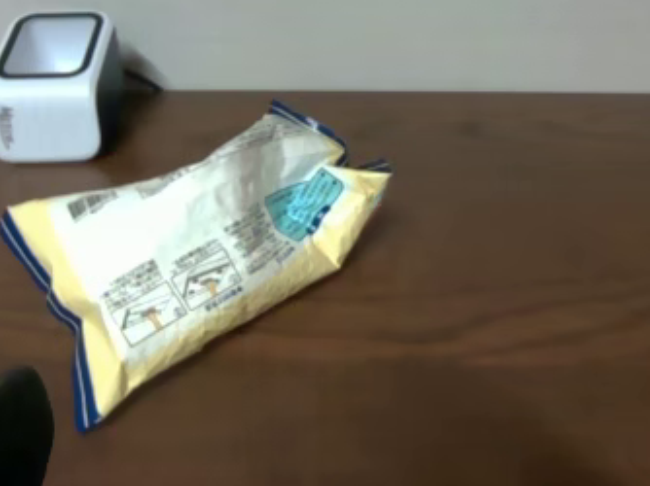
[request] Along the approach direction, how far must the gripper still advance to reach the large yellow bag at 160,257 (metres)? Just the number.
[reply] 0.201
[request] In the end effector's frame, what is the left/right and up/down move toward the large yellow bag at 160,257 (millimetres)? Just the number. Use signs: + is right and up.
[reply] -102, -92
